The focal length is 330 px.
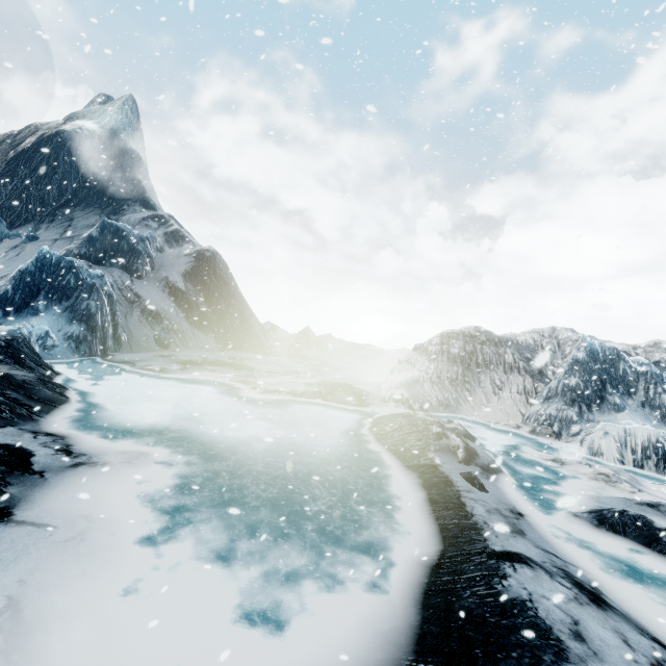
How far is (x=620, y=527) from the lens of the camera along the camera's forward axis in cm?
659

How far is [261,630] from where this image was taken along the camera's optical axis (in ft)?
12.0

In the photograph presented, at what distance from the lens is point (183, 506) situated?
5.80 meters

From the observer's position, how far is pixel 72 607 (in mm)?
3516

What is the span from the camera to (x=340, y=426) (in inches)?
501

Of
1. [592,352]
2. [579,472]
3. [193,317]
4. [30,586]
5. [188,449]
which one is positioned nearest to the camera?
[30,586]

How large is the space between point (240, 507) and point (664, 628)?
6360mm

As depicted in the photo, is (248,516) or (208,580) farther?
(248,516)

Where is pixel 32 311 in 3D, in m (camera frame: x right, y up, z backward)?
(-16.82, 1.20, -18.66)

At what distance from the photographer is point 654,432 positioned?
485 inches

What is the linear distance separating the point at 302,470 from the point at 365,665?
5.05m

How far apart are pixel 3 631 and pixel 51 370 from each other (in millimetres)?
12892

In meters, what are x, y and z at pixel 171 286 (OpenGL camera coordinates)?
(-14.46, 4.14, -29.77)

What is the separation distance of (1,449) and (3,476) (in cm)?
102

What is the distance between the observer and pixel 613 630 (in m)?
3.70

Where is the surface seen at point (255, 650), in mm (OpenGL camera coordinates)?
(-795, -3259, -3414)

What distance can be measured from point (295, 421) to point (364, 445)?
3203 millimetres

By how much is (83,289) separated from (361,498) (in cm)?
2258

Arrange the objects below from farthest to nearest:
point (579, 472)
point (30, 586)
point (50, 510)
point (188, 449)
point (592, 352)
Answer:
point (592, 352) > point (579, 472) > point (188, 449) > point (50, 510) > point (30, 586)

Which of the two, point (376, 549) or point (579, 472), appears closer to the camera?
point (376, 549)

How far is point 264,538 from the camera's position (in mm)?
5316

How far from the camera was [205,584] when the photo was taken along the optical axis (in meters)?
4.18

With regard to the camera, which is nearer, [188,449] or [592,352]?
[188,449]
